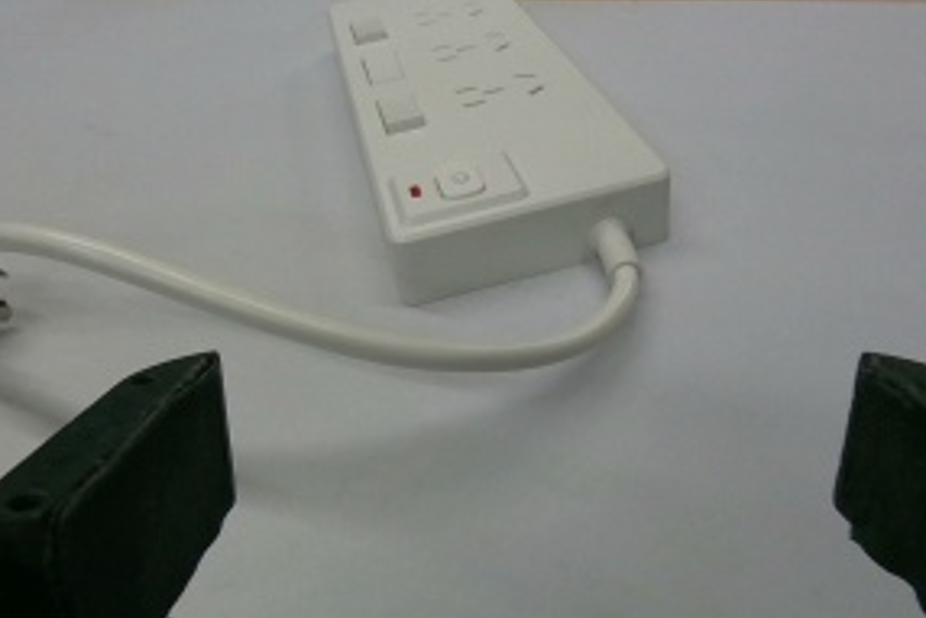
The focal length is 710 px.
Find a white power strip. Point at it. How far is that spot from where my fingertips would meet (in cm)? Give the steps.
Where the fingertips would meet: pixel (523, 390), depth ≈ 11.2 cm
White power strip: pixel (509, 160), depth ≈ 22.3 cm
Forward = object depth - fingertip depth = 22.3 - 11.2 = 11.1 cm
Right of the fingertips ≈ 0.5 cm
Down from the fingertips ≈ -6.5 cm
Total distance = sqrt(forward^2 + right^2 + down^2) = sqrt(11.1^2 + 0.5^2 + (-6.5)^2) = 12.9 cm
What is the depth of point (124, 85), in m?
0.38
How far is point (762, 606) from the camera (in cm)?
13.8
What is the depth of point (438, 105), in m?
0.26
